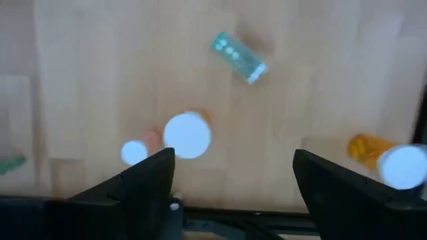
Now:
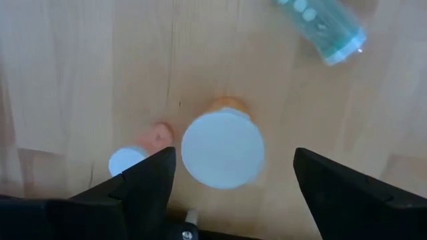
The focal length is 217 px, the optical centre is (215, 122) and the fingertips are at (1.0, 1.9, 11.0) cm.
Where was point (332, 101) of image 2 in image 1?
[258, 106]
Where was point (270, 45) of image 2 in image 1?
[216, 74]
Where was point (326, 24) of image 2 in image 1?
[244, 61]
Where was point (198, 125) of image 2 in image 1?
[171, 123]
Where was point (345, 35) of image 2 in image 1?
[254, 66]
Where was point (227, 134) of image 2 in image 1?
[188, 126]
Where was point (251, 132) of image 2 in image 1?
[201, 124]
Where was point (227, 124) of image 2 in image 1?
[187, 120]
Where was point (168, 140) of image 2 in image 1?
[156, 140]
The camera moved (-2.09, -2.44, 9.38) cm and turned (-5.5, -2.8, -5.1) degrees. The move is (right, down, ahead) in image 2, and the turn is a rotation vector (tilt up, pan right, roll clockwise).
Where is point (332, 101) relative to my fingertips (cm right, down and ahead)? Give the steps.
In image 1: (258, 106)
Lens distortion: small
Without the rotation = (258, 106) rotated by (5.5, 2.8, 5.1) degrees = (272, 89)
Parallax in x = 272 - 332 = -60 px
Pixels from centre = 272 - 215 = 57 px
Depth = (focal length × move right - pixels from centre × move ahead) / parallax = (217 × (-2.09) - 57 × 9.38) / (-60) = (-453.53 - 534.66) / (-60) = -988.19 / (-60) = 16.5 cm
Right of the camera = (x - centre x) × depth / focal length = (332 - 215) × 16.5 / 217 = 8.9 cm
Down from the camera = (y - centre y) × depth / focal length = (101 - 122) × 16.5 / 217 = -1.6 cm
Offset = (right, down, depth) - fingertips = (8.9, -1.6, 16.5) - (1.0, 1.9, 11.0) = (7.9, -3.5, 5.5) cm
Between the fingers? no
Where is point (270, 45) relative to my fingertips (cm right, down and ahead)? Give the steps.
In image 1: (216, 74)
Lens distortion: small
Without the rotation = (216, 74) rotated by (5.5, 2.8, 5.1) degrees = (232, 52)
Parallax in x = 232 - 270 = -38 px
Pixels from centre = 232 - 215 = 17 px
Depth = (focal length × move right - pixels from centre × move ahead) / parallax = (217 × (-2.09) - 17 × 9.38) / (-38) = (-453.53 - 159.46) / (-38) = -612.99 / (-38) = 16.1 cm
Right of the camera = (x - centre x) × depth / focal length = (270 - 215) × 16.1 / 217 = 4.1 cm
Down from the camera = (y - centre y) × depth / focal length = (45 - 122) × 16.1 / 217 = -5.7 cm
Offset = (right, down, depth) - fingertips = (4.1, -5.7, 16.1) - (1.0, 1.9, 11.0) = (3.1, -7.6, 5.1) cm
Between the fingers? no
